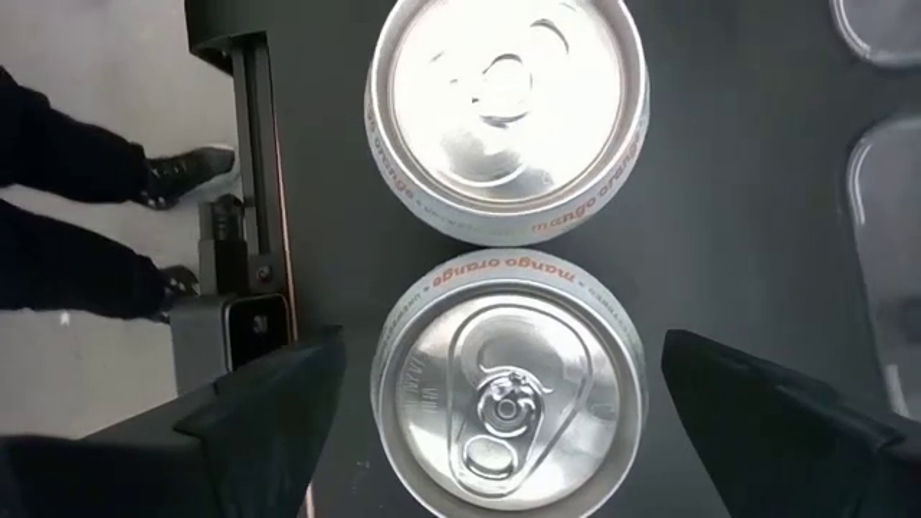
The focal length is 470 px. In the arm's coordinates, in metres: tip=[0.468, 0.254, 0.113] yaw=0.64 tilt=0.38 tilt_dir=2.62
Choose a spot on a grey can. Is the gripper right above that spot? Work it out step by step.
Grey can: pixel (510, 367)
Spot straight below the gripper: (507, 340)
Offset right in the picture ≈ 0.001 m
Offset up in the picture ≈ -0.003 m
Picture right, in the arm's axes = (cos(yaw), sin(yaw)) = (cos(0.64), sin(0.64)) = (0.802, 0.597)
Picture up, in the arm's axes = (-sin(yaw), cos(yaw)) = (-0.597, 0.802)
Move = offset right · picture right + offset up · picture up = 0.001 · (0.802, 0.597) + (-0.003) · (-0.597, 0.802) = (0.003, -0.002) m
New position = tip + move = (0.468, 0.254) + (0.003, -0.002) = (0.471, 0.252) m
Length of the move = √(0.003² + (-0.002)²) = 0.004 m
Lined up (within 0.02 m)? 0.004 < 0.02, so yes
